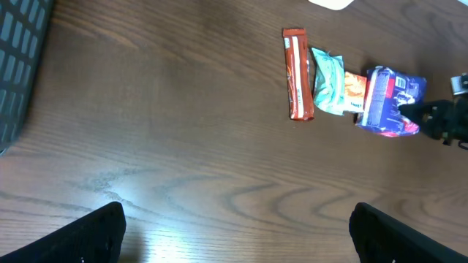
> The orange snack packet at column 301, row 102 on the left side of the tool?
No.
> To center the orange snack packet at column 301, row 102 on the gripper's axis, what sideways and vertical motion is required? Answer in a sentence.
Move the gripper 124 millimeters right and 75 millimeters down.
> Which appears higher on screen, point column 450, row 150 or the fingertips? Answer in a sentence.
Point column 450, row 150 is higher in the image.
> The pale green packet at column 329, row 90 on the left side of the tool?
No.
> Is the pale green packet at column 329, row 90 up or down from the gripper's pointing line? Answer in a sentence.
To aim directly at the pale green packet at column 329, row 90, the end effector must shift, in its own frame, down.
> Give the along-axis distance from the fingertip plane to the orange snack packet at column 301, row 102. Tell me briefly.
About 356 millimeters, forward only.
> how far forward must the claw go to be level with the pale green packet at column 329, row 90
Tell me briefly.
371 millimeters along the approach axis.
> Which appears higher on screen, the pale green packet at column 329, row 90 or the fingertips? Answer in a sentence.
The pale green packet at column 329, row 90 is higher in the camera image.
